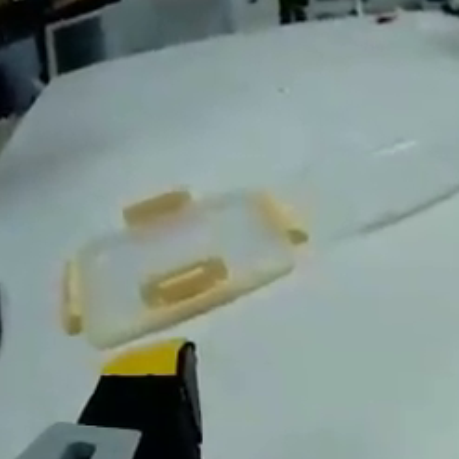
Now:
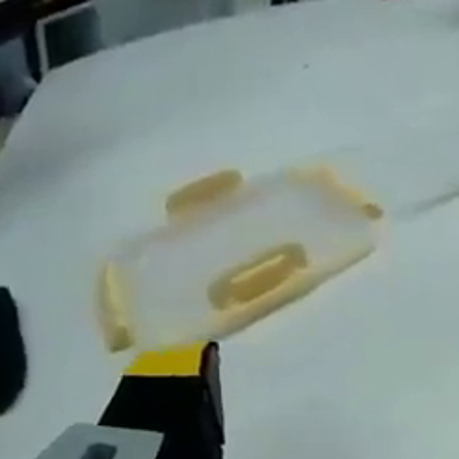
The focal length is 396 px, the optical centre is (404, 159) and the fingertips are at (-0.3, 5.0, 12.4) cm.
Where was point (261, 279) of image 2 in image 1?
[184, 286]
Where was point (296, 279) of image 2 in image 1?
[219, 289]
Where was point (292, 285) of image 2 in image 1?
[218, 292]
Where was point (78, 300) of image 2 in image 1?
[49, 289]
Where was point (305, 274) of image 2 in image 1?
[227, 285]
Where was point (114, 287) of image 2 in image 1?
[75, 281]
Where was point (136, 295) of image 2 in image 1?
[92, 289]
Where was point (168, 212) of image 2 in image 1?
[126, 221]
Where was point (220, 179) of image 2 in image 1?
[172, 197]
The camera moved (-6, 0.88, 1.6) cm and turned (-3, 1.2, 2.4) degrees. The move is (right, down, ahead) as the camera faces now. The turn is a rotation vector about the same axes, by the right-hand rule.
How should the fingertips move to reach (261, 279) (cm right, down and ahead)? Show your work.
Same point in image 1: (184, 286)
Lens distortion: too large to triangulate
Depth by eye: about 19.1 cm
Right of the camera: about -7.5 cm
Down from the camera: about 6.3 cm
Offset = (right, down, depth) - fingertips = (-7.5, 6.3, 19.1) - (-0.3, 5.0, 12.4) = (-7.2, 1.3, 6.7) cm
Would the fingertips close on that exact spot? no
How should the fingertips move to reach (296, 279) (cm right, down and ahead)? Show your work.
Same point in image 1: (219, 289)
Lens distortion: too large to triangulate
Depth by eye: about 20.9 cm
Right of the camera: about -6.0 cm
Down from the camera: about 6.8 cm
Offset = (right, down, depth) - fingertips = (-6.0, 6.8, 20.9) - (-0.3, 5.0, 12.4) = (-5.7, 1.8, 8.5) cm
Would the fingertips close on that exact spot? no
